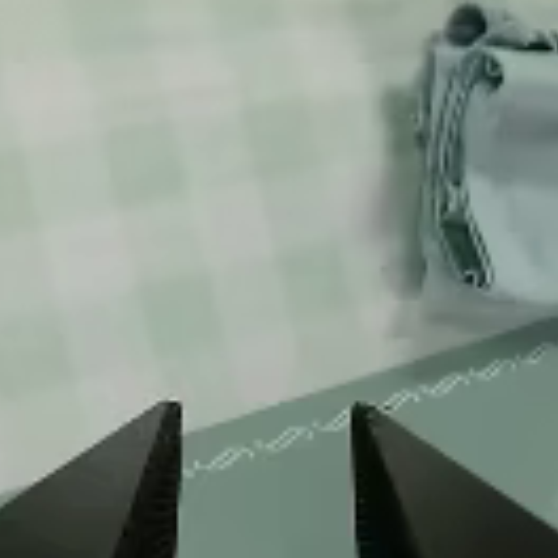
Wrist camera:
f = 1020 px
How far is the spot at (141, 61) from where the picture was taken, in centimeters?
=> 50.0 centimeters
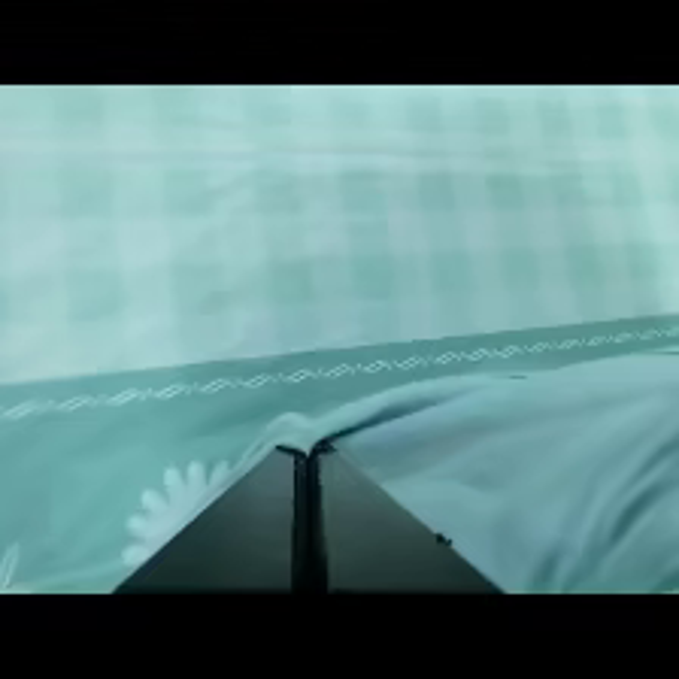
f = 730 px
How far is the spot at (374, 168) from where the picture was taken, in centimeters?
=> 65.4 centimeters
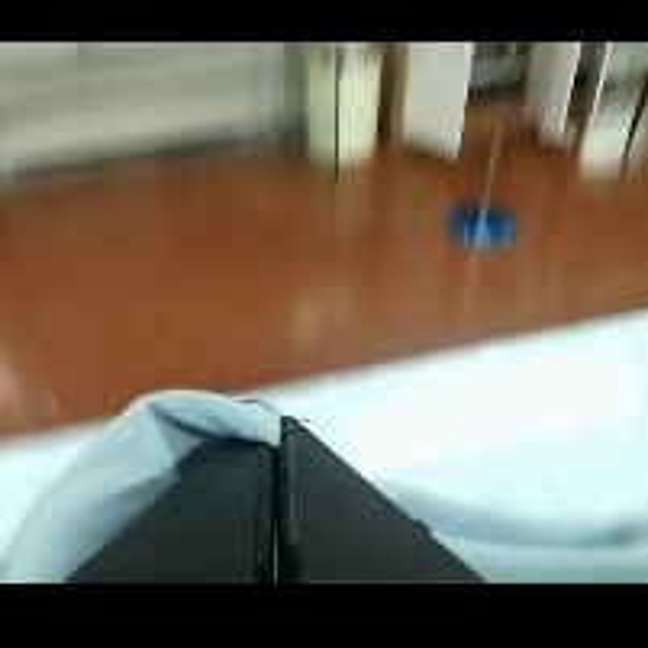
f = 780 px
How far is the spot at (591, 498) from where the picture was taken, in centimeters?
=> 84.3 centimeters
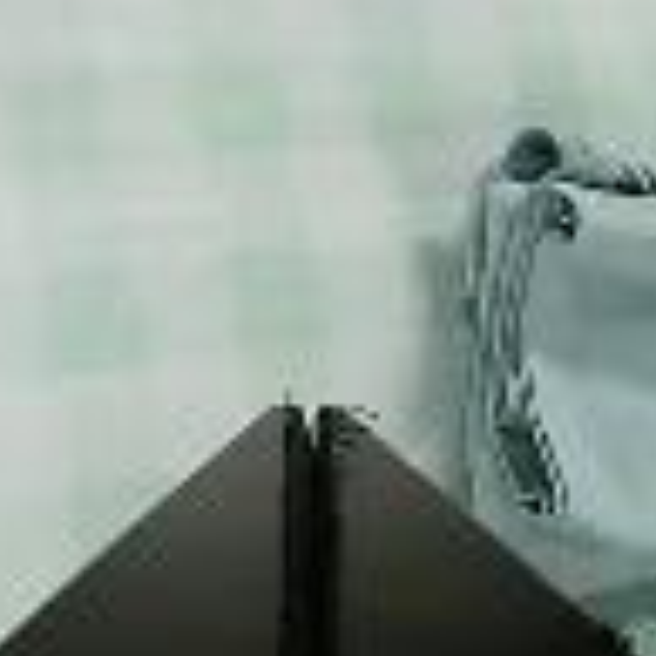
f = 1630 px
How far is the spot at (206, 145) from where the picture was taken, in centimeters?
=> 61.5 centimeters
